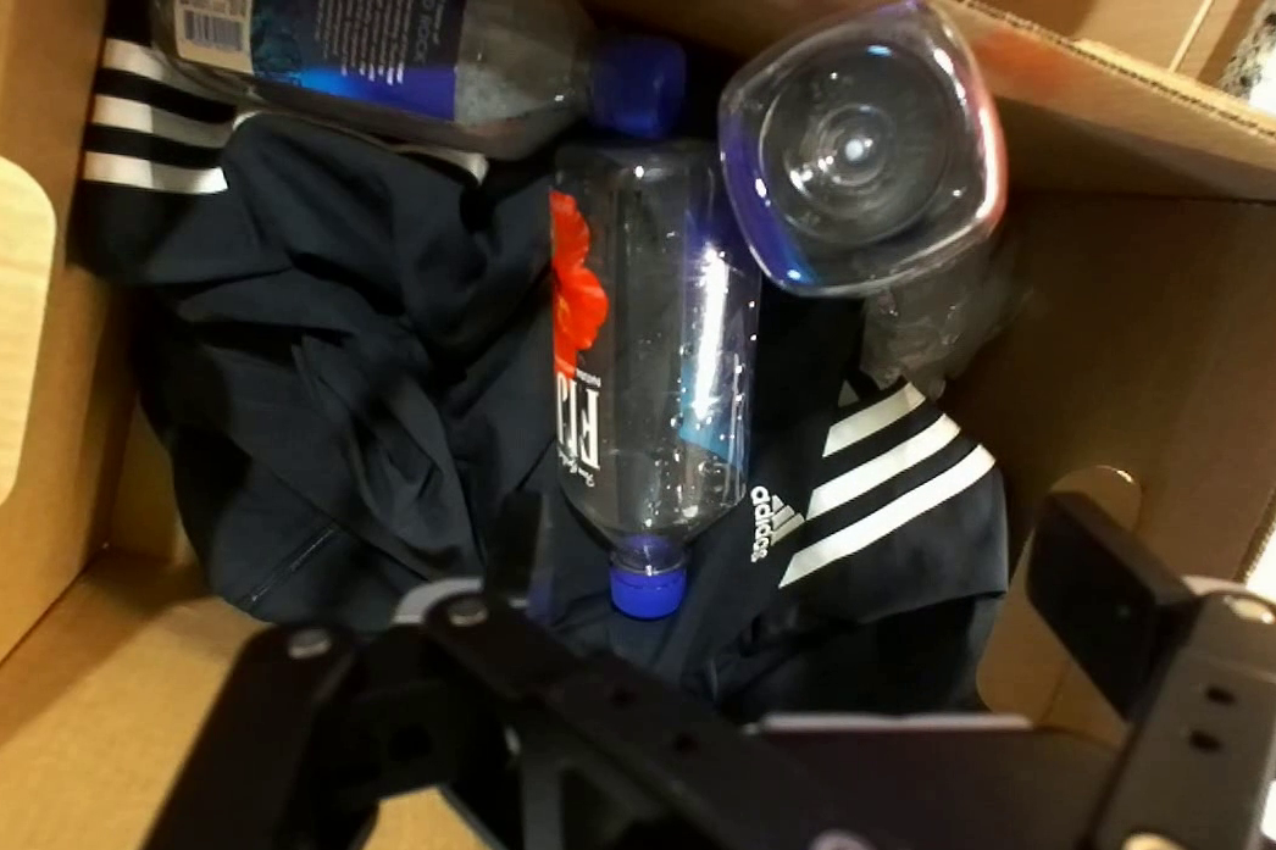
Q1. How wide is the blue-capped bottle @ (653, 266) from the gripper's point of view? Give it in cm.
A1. About 6.9 centimetres.

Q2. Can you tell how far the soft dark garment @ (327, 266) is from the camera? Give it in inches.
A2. It's roughly 12.8 inches from the lens.

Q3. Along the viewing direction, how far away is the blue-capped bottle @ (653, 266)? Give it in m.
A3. It's about 0.287 metres away.

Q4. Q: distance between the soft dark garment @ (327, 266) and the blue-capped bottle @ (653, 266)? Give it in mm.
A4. Looks like 123 millimetres.

